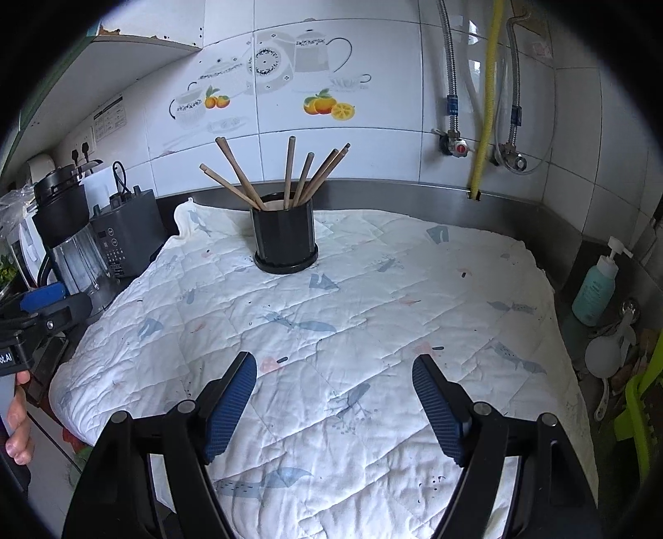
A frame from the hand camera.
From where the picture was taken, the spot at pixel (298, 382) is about 9.8 in away.
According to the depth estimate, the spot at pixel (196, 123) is 16.7 in from the camera.
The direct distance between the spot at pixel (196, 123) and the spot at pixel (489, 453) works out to 25.9 in.
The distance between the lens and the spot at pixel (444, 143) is 15.9 in.
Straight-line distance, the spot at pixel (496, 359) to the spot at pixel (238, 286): 15.0 in.
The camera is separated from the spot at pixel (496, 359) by 9.8 in.
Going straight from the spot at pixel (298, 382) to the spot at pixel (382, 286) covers 7.7 in.
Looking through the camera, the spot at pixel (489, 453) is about 1.9 in away.
